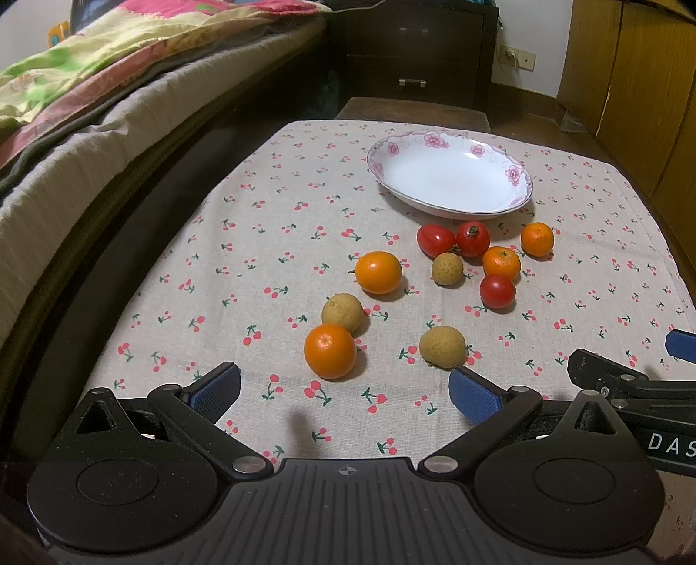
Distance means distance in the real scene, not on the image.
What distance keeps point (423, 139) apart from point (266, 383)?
0.344 meters

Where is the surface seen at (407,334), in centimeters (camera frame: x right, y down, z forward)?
(4.3, 2.9, 23.1)

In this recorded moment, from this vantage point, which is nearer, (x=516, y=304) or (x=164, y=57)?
(x=516, y=304)

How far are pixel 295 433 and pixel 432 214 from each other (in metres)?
0.237

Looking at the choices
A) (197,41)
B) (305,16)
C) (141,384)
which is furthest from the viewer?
(305,16)

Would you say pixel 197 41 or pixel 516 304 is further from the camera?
pixel 197 41

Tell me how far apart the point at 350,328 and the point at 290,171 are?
244 mm

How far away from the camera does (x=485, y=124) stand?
0.503 meters

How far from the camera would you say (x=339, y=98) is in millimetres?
985

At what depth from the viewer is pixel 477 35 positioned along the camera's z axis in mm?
744

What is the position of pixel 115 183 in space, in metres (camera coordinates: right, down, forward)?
(-0.222, -0.106, 0.241)

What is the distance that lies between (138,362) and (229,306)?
8.9 cm

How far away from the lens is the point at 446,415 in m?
0.191

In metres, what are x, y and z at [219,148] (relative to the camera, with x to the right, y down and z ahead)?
(-0.176, -0.199, 0.391)

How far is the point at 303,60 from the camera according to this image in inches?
26.32

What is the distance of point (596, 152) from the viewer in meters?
0.877

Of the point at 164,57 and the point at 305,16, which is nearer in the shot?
the point at 164,57

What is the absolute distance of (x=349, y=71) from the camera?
94.0cm

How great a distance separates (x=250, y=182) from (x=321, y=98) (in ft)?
2.315

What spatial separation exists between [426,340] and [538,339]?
9.9 centimetres

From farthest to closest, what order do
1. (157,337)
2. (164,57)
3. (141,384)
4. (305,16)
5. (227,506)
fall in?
(305,16), (164,57), (157,337), (141,384), (227,506)

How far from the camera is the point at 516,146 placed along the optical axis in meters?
0.415

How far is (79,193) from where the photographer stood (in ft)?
0.630
